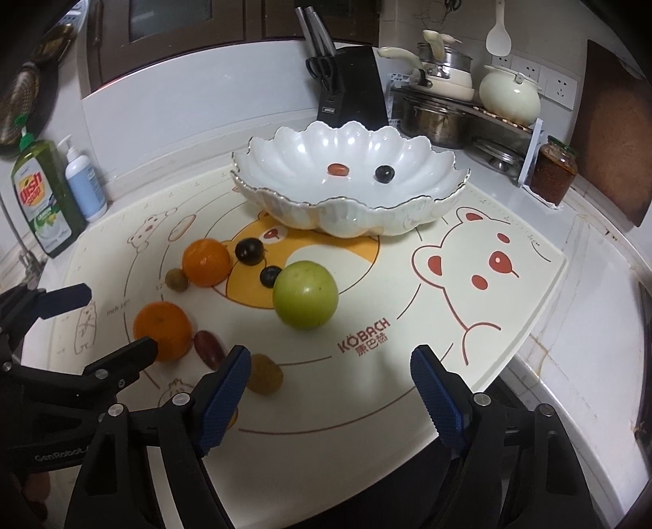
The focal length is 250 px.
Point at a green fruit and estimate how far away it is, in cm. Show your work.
Position in the image: (306, 295)
Endpoints: (305, 261), (305, 328)
Apparent size = 328 - 261 = 67 px
True size ~ 4.7 cm
Depth = focal length * true size / apparent size = 250 * 4.7 / 67 = 17.5 cm
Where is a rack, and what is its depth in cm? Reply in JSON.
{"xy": [503, 121], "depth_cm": 35.2}
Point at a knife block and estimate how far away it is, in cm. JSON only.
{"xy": [354, 84], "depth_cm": 40.3}
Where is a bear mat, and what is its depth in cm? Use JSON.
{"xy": [509, 325], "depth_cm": 18.7}
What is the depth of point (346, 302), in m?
0.207
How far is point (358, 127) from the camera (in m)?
0.363
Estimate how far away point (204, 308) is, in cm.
19.9
